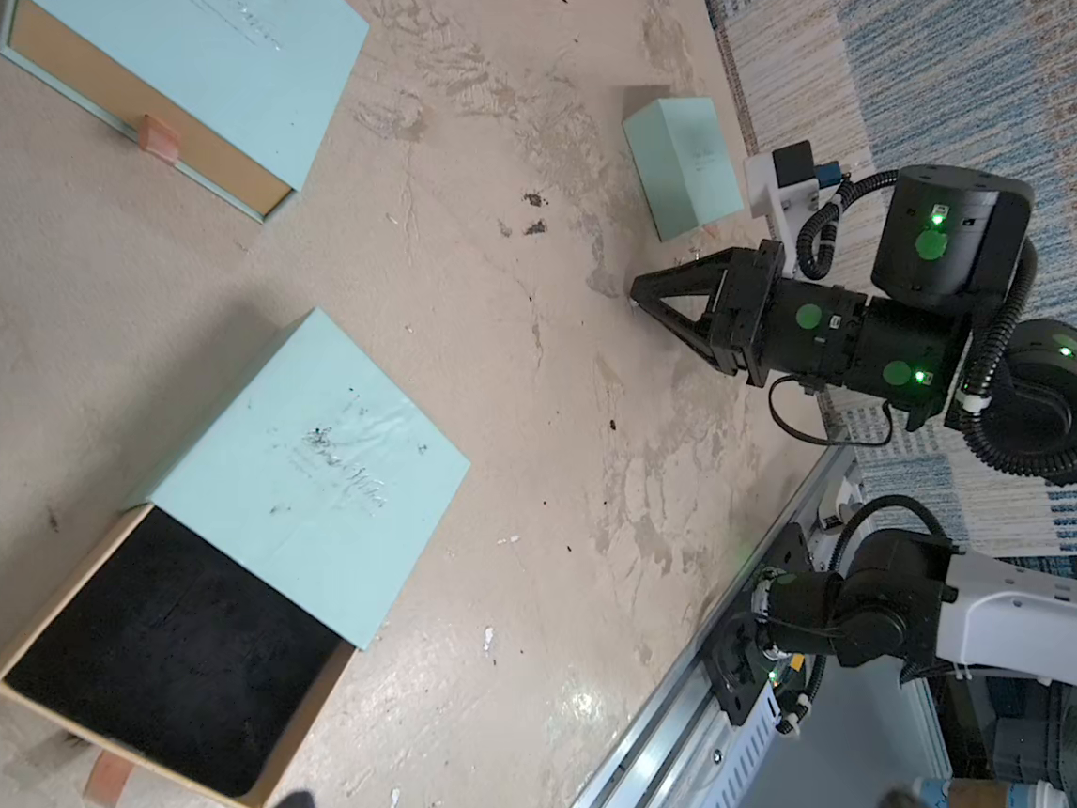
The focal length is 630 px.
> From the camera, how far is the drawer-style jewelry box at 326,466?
23.3 centimeters
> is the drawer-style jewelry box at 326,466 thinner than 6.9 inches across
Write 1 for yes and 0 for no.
1
